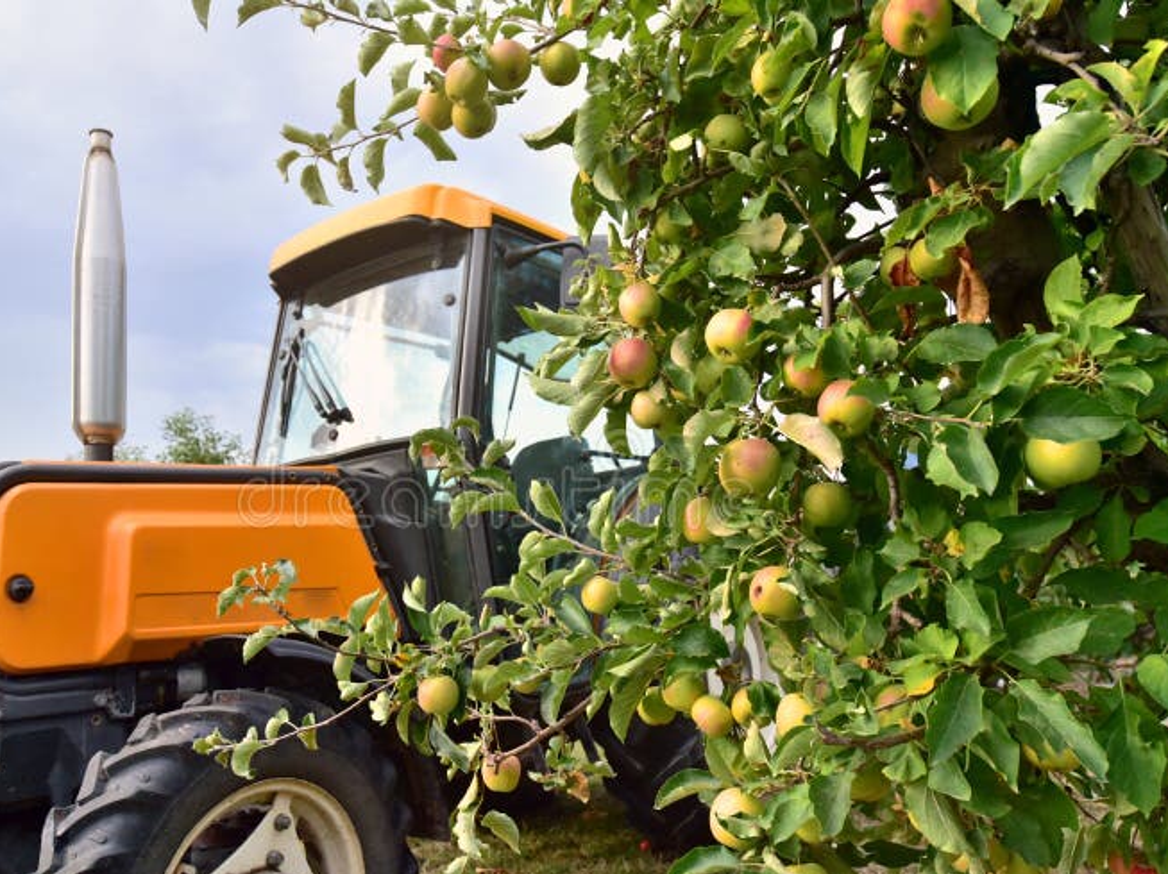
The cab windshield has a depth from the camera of 3.89m.
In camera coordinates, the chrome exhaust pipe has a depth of 3.81m.
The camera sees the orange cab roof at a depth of 3.82m.
